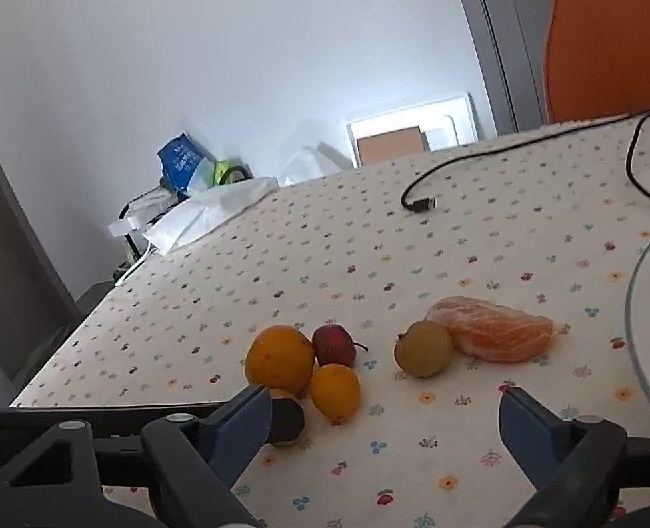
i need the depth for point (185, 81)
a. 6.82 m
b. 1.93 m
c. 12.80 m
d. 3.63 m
b. 1.93 m
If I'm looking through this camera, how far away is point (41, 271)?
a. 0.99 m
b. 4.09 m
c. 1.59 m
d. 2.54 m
d. 2.54 m
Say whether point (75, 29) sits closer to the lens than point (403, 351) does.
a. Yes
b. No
b. No
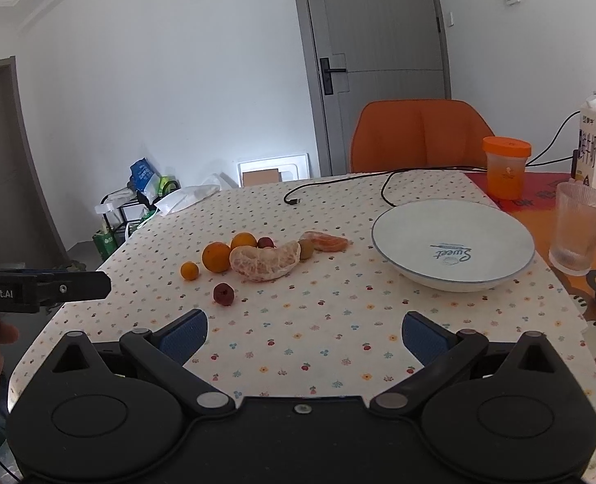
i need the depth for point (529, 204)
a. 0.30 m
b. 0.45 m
b. 0.45 m
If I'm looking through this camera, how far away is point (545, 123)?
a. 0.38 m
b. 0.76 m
b. 0.76 m
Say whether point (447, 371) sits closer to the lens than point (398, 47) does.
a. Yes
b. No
a. Yes
